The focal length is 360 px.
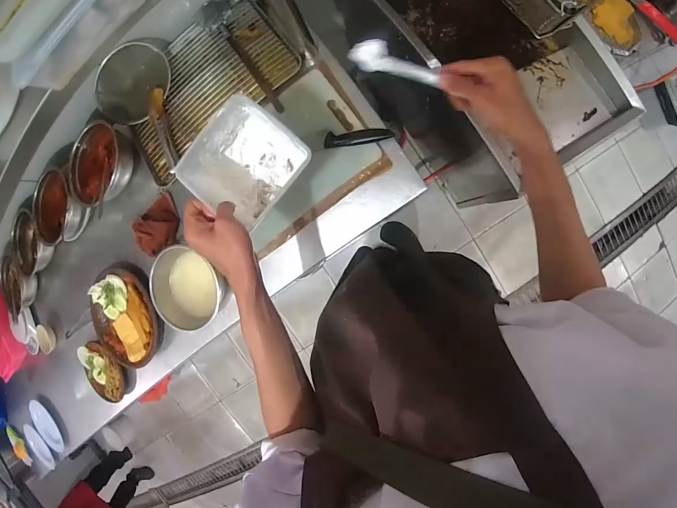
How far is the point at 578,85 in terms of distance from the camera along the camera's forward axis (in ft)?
2.002

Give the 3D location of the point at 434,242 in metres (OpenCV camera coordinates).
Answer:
(0.417, -0.051, 1.503)

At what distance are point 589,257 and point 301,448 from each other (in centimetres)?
42.1

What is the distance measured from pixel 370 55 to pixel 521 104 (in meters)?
0.182

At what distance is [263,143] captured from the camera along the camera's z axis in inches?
21.09

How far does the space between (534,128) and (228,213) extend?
35.7 centimetres

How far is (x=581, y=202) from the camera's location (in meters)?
1.351

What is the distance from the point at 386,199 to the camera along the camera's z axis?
2.142 feet

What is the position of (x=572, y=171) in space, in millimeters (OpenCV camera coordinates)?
(1063, -398, 1350)

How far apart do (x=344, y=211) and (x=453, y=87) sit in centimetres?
35.6

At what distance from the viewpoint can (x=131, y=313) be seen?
2.442 ft

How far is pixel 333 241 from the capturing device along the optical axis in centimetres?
68.9

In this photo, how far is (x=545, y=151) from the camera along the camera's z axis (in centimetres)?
30.8

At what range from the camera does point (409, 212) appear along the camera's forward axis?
4.842 ft

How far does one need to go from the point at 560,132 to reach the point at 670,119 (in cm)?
109.7

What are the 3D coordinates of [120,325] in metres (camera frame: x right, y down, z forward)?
(-0.546, 0.166, 0.747)

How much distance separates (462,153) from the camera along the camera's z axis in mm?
1266

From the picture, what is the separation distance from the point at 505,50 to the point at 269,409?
86.1 cm
